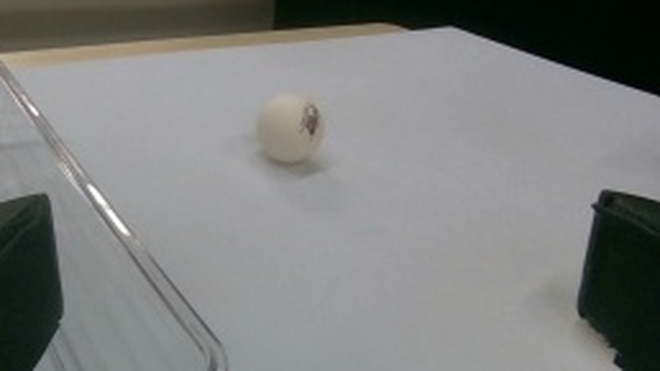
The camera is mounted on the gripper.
the ping-pong ball at (292, 118) measured width = 4 cm
